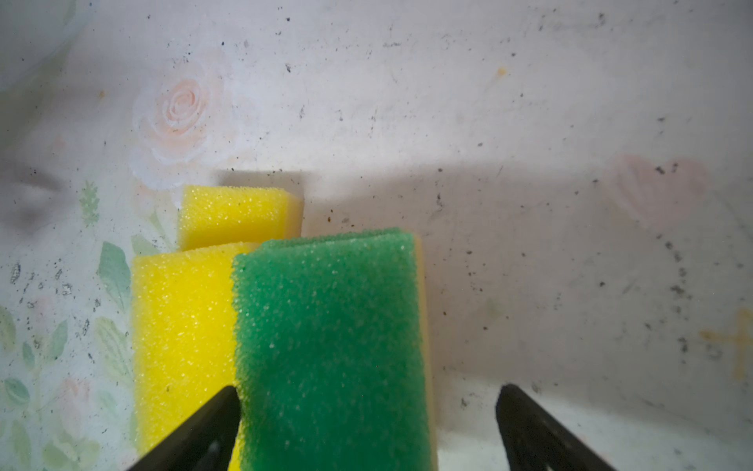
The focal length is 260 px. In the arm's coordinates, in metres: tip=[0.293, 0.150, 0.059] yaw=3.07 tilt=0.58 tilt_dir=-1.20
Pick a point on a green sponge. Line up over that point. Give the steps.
Green sponge: pixel (333, 350)
Spot straight below the gripper: (371, 397)
Error right in the image ≈ -0.010 m
Error up in the image ≈ 0.018 m
Image right, in the arm's axes = (cos(yaw), sin(yaw)) = (cos(3.07), sin(3.07)) = (-0.997, 0.072)
Image up, in the arm's axes = (-sin(yaw), cos(yaw)) = (-0.072, -0.997)
Move = error right × image right + error up × image up = -0.010 × (-0.997, 0.072) + 0.018 × (-0.072, -0.997) = (0.009, -0.019) m
Target = tip + move = (0.293, 0.150) + (0.009, -0.019) = (0.302, 0.131) m
Length of the move = √(0.009² + (-0.019)²) = 0.021 m
Already lined up (within 0.02 m)? 0.021 ≥ 0.02, so no
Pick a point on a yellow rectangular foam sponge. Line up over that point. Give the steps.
Yellow rectangular foam sponge: pixel (184, 314)
Spot straight below the gripper: (371, 397)
Error right in the image ≈ -0.096 m
Error up in the image ≈ 0.021 m
Image right, in the arm's axes = (cos(yaw), sin(yaw)) = (cos(3.07), sin(3.07)) = (-0.997, 0.072)
Image up, in the arm's axes = (-sin(yaw), cos(yaw)) = (-0.072, -0.997)
Move = error right × image right + error up × image up = -0.096 × (-0.997, 0.072) + 0.021 × (-0.072, -0.997) = (0.094, -0.028) m
Target = tip + move = (0.293, 0.150) + (0.094, -0.028) = (0.387, 0.122) m
Length of the move = √(0.094² + (-0.028)²) = 0.098 m
Already lined up (within 0.02 m)? 0.098 ≥ 0.02, so no
